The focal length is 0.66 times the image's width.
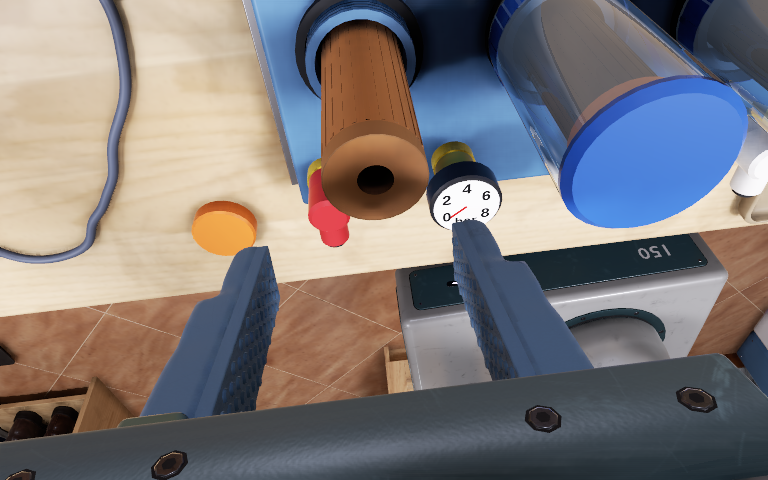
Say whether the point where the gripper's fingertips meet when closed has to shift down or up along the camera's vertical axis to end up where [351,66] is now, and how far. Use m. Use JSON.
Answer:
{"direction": "up", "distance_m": 0.072}

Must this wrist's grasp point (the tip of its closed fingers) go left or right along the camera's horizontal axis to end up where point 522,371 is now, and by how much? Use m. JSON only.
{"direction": "right", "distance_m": 0.032}

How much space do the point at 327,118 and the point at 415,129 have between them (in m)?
0.03

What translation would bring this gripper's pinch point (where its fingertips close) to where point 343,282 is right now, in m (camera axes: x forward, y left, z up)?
(1.561, 0.130, -0.137)

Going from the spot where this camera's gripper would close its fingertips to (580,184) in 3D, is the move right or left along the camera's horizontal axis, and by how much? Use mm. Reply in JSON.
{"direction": "right", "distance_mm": 70}

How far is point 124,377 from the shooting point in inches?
79.20

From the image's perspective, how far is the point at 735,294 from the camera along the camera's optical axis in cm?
197.3

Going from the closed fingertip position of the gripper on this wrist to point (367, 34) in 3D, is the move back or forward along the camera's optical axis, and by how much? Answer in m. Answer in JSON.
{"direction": "forward", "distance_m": 0.049}

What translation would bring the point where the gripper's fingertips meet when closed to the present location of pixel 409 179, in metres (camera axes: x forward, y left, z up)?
(0.009, -0.015, 0.027)

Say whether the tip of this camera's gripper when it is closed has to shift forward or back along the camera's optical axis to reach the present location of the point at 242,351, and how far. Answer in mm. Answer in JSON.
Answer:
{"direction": "back", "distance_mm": 45}

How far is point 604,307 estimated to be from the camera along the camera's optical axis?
551 mm

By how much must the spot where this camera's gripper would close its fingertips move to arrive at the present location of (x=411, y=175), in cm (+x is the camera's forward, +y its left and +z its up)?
(0.8, -1.6, 2.8)

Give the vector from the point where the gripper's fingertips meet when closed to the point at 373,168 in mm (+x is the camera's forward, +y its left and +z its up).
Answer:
(23, -3, 33)

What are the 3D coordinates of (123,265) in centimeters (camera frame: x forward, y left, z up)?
(38.0, 19.3, -1.9)

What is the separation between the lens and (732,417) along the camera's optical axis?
65 millimetres

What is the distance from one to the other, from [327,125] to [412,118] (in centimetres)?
3.0

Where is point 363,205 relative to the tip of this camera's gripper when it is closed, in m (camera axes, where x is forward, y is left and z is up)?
(0.016, 0.001, 0.019)

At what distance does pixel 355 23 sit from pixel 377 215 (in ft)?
0.30

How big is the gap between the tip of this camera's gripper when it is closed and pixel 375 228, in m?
0.21

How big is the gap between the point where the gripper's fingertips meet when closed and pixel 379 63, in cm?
8.1
